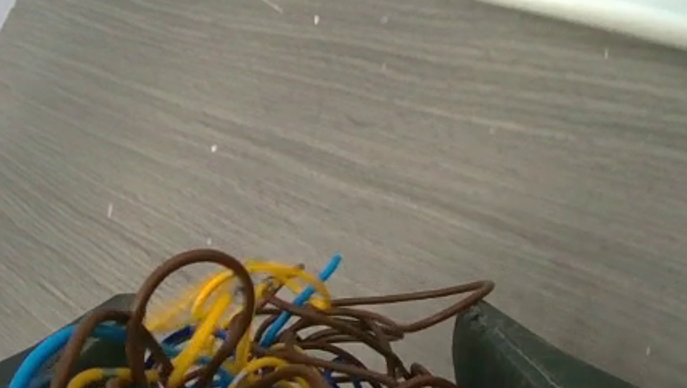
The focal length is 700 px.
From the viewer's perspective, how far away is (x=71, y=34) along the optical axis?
43.0 cm

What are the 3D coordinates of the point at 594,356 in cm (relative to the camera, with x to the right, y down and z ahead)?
(7.1, 4.6, 19.7)

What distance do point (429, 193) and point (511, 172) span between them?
0.097 feet

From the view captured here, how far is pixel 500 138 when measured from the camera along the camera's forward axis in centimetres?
23.9

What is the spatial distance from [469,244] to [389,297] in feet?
0.107

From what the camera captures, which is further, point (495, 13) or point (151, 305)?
point (151, 305)

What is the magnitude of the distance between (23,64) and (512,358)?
0.431m

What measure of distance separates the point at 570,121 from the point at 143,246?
196 millimetres

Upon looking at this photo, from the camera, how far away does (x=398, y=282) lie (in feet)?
0.787

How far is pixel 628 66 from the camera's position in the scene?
0.224m

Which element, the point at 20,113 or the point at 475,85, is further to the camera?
the point at 20,113

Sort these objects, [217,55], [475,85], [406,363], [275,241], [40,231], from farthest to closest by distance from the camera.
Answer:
[40,231] > [217,55] > [275,241] > [475,85] > [406,363]

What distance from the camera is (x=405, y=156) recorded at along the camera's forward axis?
25.8 cm

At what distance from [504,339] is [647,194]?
0.369ft

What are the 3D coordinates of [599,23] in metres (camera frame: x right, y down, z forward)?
(0.073, -0.049, 0.205)

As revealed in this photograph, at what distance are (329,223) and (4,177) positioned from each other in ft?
0.827

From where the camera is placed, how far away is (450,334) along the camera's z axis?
22.4 centimetres

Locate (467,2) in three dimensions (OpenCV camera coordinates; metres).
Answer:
(0.047, -0.072, 0.268)

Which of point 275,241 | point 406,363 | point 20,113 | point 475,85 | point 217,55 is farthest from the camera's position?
point 20,113

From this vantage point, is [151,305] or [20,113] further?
[20,113]

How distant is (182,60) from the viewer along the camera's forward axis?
1.166ft

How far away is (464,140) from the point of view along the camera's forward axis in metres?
0.247

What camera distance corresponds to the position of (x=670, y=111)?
211mm
